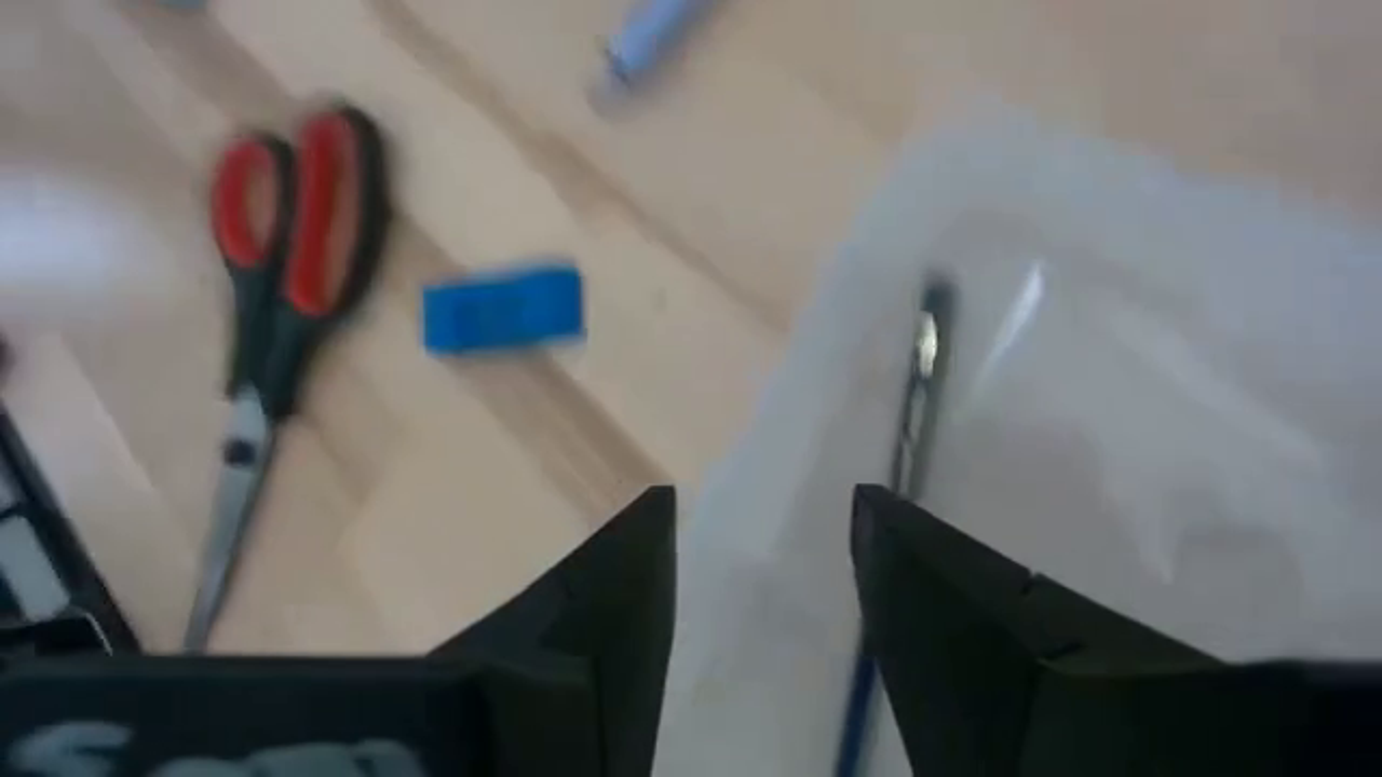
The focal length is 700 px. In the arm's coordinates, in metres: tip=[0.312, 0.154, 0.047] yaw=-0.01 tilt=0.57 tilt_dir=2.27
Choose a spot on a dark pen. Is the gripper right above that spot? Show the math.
Dark pen: pixel (918, 400)
Going straight down, the gripper lands at: (834, 486)
Error right in the picture ≈ 0.019 m
Error up in the picture ≈ 0.019 m
Picture right, in the arm's axes = (cos(yaw), sin(yaw)) = (cos(-0.01), sin(-0.01)) = (1.000, -0.010)
Picture up, in the arm's axes = (-sin(yaw), cos(yaw)) = (0.010, 1.000)
Move = error right × picture right + error up × picture up = 0.019 × (1.000, -0.010) + 0.019 × (0.010, 1.000) = (0.019, 0.019) m
Target = tip + move = (0.312, 0.154) + (0.019, 0.019) = (0.331, 0.173) m
Distance to move = √(0.019² + 0.019²) = 0.027 m
Lined up (within 0.02 m)? 0.027 ≥ 0.02, so no
